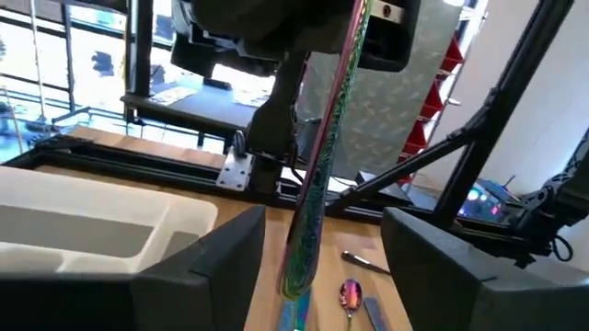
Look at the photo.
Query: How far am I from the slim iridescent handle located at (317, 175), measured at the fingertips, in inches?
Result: 0.9
